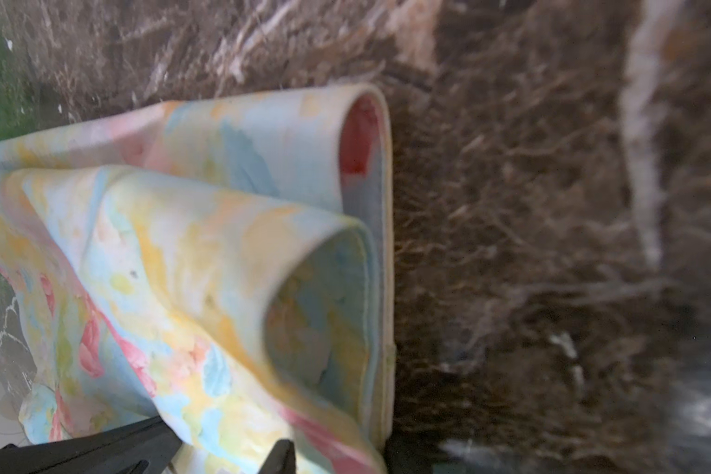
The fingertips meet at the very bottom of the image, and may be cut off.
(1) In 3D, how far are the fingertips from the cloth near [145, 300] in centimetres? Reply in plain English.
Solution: Distance from the claw tips to the cloth is estimated at 7.5 cm.
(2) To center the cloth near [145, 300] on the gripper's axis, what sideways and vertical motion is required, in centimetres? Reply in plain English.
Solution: To center the cloth near [145, 300] on the tool axis, the gripper moves 6.1 cm left and 3.7 cm up.
